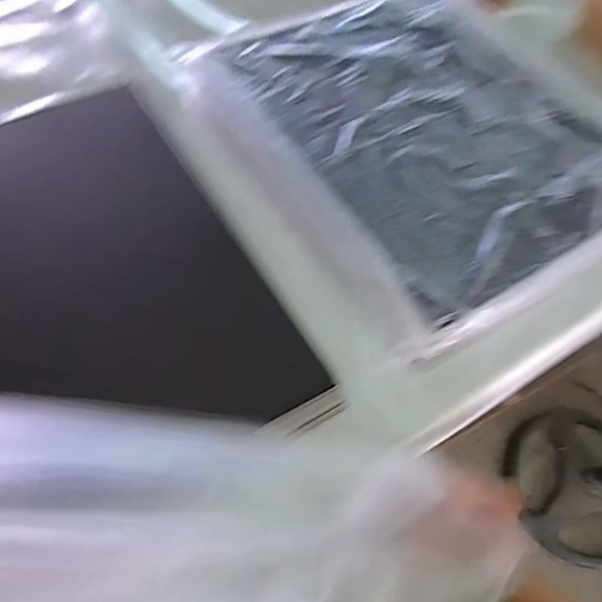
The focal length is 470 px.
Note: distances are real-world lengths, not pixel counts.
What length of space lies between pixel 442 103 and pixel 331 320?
34.5 centimetres

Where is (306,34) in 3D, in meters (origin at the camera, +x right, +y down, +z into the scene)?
(0.011, -0.375, 0.708)

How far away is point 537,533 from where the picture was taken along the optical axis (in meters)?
1.188

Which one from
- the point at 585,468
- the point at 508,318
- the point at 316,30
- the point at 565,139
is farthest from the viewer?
the point at 585,468

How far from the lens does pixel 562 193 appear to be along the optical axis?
529 mm

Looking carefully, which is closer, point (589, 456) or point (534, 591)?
point (534, 591)

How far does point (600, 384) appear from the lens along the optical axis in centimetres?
140.8

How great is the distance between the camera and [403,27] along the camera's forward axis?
718 millimetres

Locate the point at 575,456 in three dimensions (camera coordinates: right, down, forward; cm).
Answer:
(76.8, 43.3, 123.9)

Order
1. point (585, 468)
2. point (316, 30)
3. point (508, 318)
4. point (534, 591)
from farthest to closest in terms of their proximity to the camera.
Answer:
point (585, 468)
point (316, 30)
point (508, 318)
point (534, 591)

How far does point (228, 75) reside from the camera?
0.663 metres

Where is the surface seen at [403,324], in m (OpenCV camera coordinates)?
(0.100, 0.023, 0.451)

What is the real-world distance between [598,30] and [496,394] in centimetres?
61.1

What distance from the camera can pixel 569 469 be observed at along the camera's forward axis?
1.233 meters

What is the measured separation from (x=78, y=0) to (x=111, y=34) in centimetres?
9.4

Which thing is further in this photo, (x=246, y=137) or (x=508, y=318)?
(x=246, y=137)

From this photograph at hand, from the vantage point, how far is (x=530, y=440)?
1365 mm

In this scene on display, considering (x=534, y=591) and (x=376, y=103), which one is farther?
(x=376, y=103)

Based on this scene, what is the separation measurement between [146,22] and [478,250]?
74.9 cm

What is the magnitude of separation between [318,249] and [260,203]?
9.4 centimetres

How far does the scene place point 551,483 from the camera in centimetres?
125.3

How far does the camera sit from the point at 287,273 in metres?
0.517

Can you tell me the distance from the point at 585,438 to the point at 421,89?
3.577 feet
